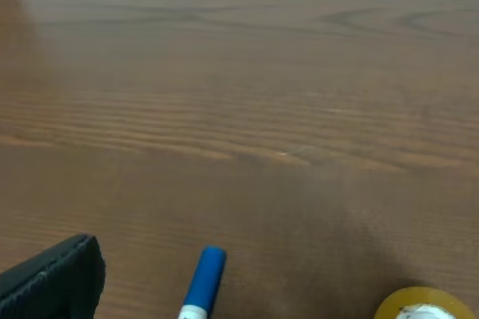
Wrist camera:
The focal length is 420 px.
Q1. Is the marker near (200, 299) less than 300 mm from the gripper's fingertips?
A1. Yes.

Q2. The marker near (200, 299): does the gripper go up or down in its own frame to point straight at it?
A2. Down.

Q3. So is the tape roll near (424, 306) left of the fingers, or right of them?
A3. Right.

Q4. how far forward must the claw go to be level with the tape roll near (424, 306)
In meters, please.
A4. About 0.081 m.

